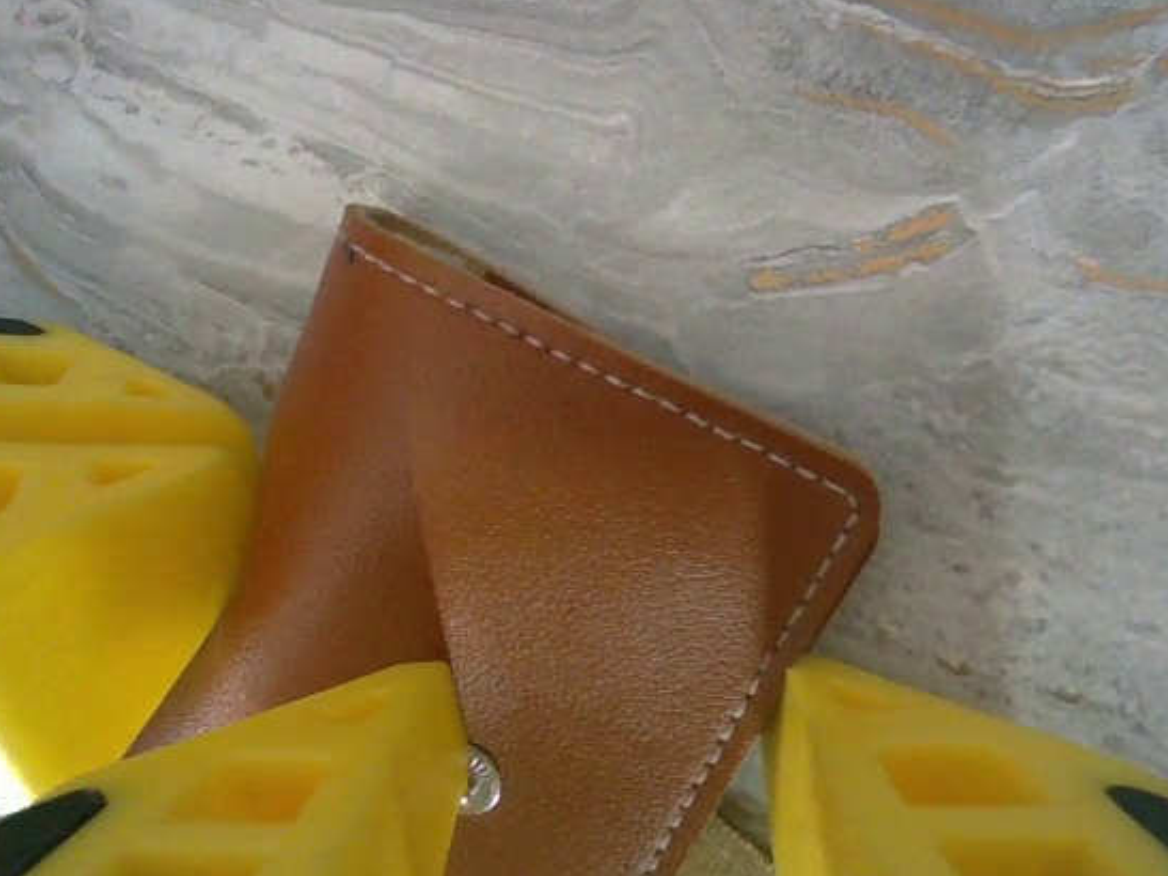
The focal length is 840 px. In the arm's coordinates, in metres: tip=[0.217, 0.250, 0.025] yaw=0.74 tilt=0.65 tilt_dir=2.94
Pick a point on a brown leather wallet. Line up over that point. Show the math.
Brown leather wallet: pixel (498, 496)
Spot straight below the gripper: (599, 701)
Gap right in the picture: about -0.007 m
Gap up in the picture: about 0.024 m
Picture right, in the arm's axes = (cos(yaw), sin(yaw)) = (cos(0.74), sin(0.74)) = (0.738, 0.674)
Picture up, in the arm's axes = (-sin(yaw), cos(yaw)) = (-0.674, 0.738)
Move = gap right * picture right + gap up * picture up = -0.007 * (0.738, 0.674) + 0.024 * (-0.674, 0.738) = (-0.021, 0.013) m
Goal = tip + move = (0.217, 0.250) + (-0.021, 0.013) = (0.196, 0.263) m
Length of the move = sqrt((-0.021)^2 + 0.013^2) = 0.025 m
Lined up already (within 0.02 m)? 0.025 >= 0.02, so no
